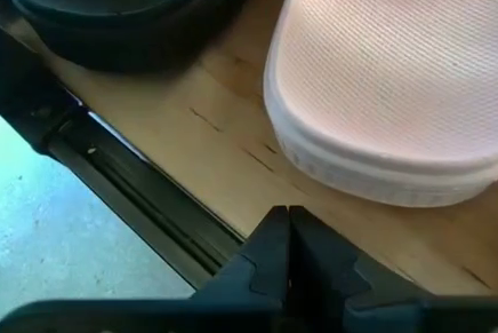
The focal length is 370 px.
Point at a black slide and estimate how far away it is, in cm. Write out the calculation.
Position in the image: (126, 9)
Edges: (21, 12), (235, 12)
Apparent size = 235 − 21 = 214 px
Real size ≈ 7.6 cm
Depth = focal length × real size / apparent size = 370 × 7.6 / 214 = 13.1 cm
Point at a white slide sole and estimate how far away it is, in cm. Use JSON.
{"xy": [412, 69], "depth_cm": 10.0}
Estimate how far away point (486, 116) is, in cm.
9.1
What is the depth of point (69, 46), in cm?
13.1
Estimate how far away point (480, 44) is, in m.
0.100
